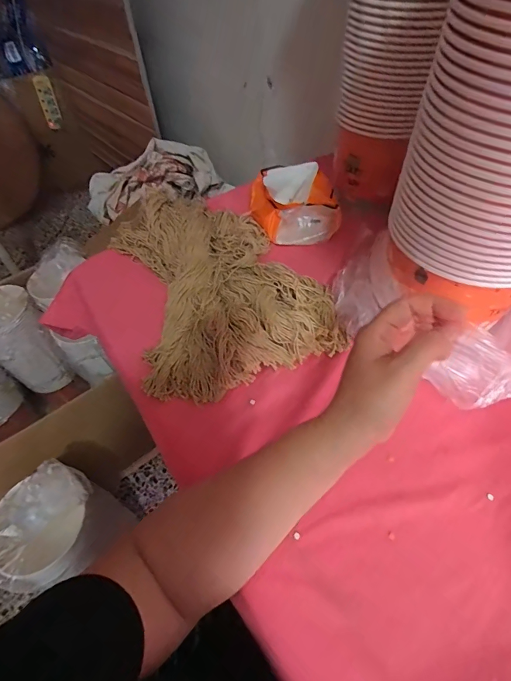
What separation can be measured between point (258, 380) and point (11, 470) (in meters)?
0.652

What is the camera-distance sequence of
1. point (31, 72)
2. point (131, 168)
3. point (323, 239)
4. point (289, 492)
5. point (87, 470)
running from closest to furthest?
point (289, 492) < point (323, 239) < point (87, 470) < point (131, 168) < point (31, 72)

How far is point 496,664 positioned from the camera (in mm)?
303

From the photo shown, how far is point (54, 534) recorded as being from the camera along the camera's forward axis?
0.660 m

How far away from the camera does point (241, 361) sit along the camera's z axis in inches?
17.19

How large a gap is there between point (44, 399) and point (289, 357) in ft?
3.353

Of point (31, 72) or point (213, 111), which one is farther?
point (31, 72)

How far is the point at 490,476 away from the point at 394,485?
0.092 meters

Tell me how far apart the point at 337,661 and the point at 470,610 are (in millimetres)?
115

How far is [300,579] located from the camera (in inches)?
13.50

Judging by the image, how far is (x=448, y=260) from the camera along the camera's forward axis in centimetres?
34.7

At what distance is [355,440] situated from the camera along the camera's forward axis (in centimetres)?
28.1

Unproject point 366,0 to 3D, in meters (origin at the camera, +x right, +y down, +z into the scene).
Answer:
(0.131, -0.402, 0.424)

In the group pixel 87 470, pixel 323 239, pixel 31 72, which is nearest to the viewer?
pixel 323 239

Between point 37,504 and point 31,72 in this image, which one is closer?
point 37,504

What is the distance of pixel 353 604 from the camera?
1.086 ft

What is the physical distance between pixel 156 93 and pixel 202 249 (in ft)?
3.645

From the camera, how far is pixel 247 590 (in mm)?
335

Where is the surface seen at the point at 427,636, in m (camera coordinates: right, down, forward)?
(0.134, 0.230, 0.314)

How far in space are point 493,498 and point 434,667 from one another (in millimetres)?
146

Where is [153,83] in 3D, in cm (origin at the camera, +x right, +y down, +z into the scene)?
(-34.9, -88.0, 123.5)

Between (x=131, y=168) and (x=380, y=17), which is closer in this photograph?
(x=380, y=17)

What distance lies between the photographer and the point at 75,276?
0.565 meters
